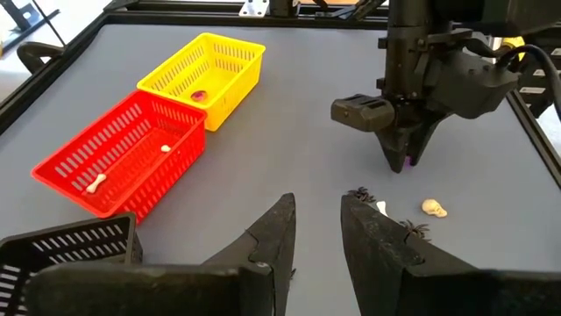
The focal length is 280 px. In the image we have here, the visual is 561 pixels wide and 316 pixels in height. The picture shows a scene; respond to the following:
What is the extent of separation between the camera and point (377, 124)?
0.826 ft

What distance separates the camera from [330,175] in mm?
338

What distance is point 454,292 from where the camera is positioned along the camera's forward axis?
4.1 centimetres

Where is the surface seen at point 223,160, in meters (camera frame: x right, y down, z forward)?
(-0.074, -0.001, 0.356)

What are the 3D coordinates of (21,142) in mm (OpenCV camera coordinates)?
(-359, -25, 386)

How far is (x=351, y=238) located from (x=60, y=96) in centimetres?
53.3

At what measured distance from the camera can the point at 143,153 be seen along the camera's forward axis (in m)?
0.36

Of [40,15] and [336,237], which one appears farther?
[40,15]

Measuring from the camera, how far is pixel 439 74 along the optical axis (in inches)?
9.94

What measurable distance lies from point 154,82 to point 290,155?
210 mm

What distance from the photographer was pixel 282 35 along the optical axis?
21.11 inches

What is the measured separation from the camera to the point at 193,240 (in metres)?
0.29

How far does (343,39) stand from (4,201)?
0.55 m

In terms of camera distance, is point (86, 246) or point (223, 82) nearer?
point (86, 246)

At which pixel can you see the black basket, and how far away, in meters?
[67, 244], 0.256 meters

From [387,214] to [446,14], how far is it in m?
0.19

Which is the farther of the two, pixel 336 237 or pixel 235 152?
pixel 235 152

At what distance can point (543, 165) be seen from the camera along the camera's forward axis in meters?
0.34
